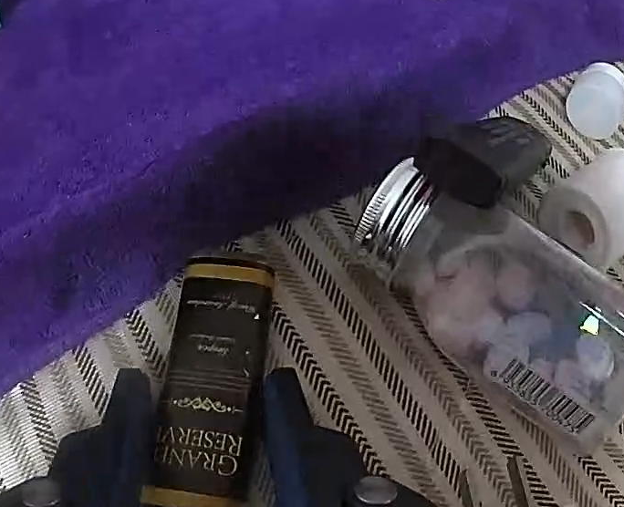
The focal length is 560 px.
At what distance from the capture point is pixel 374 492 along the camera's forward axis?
0.081m

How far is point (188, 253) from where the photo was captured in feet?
0.431

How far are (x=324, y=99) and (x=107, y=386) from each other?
3.38 inches

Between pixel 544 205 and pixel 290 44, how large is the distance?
0.343 feet

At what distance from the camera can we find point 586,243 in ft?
0.465

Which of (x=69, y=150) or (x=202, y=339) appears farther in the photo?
(x=69, y=150)

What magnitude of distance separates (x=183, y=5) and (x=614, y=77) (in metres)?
0.168

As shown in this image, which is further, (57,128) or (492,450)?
(57,128)

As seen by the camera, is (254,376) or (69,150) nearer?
(254,376)

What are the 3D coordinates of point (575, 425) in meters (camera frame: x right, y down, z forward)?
(0.063, 0.039, 0.117)

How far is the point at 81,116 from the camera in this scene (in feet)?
0.542

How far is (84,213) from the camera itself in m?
0.107

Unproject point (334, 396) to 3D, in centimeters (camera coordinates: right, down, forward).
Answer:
(0.6, 3.4, 13.0)

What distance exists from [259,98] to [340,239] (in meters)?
0.056

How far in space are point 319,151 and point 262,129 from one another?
19 millimetres

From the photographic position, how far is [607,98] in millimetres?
176

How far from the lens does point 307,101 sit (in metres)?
0.128

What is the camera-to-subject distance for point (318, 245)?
0.153m

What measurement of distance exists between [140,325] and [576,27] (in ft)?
0.615

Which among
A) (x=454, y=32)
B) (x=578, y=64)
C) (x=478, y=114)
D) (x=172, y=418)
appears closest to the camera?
(x=172, y=418)

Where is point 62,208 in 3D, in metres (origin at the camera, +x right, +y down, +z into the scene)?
(-0.051, -0.009, 0.106)

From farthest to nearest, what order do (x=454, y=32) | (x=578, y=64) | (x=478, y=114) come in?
(x=578, y=64), (x=478, y=114), (x=454, y=32)

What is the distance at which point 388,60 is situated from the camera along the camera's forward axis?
0.141 meters
